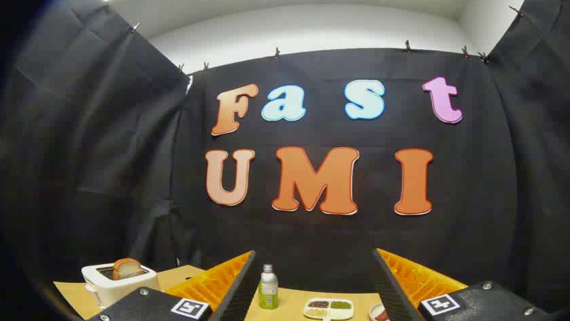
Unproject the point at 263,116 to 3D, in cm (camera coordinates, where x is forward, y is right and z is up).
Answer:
(114.9, -11.6, 26.2)

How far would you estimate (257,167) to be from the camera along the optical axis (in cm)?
106.7

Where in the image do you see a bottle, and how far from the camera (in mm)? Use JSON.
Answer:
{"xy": [268, 287], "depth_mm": 576}

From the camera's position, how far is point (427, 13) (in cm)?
118.6

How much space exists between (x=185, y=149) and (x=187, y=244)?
0.651 m

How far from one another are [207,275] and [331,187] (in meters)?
0.831

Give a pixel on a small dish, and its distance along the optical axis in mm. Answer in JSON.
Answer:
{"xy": [380, 315], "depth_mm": 454}

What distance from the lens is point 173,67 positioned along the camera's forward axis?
1371 millimetres

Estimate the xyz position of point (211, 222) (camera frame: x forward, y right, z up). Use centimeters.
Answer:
(109.4, -39.7, -37.0)

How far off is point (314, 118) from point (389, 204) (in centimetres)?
56.5

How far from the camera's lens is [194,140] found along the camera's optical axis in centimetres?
128.4

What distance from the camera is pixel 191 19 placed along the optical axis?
166.4 centimetres

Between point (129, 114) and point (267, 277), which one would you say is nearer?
point (267, 277)

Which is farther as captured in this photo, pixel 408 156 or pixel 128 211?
pixel 128 211

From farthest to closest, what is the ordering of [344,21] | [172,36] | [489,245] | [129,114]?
[172,36] > [344,21] > [129,114] > [489,245]

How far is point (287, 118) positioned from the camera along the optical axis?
1.093 meters

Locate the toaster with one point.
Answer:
(110, 286)

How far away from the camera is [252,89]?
4.090 feet

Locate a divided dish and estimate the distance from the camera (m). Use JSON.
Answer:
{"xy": [328, 309], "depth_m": 0.543}

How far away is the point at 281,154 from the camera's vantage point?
1.032m

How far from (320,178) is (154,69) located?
135.0 centimetres
